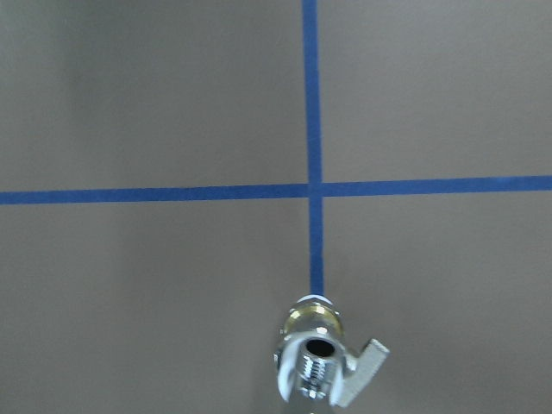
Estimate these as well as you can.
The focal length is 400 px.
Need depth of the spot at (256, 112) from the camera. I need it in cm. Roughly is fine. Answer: about 31 cm
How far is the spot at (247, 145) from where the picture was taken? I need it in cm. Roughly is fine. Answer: about 32 cm
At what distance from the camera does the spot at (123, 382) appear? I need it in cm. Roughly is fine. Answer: about 35 cm
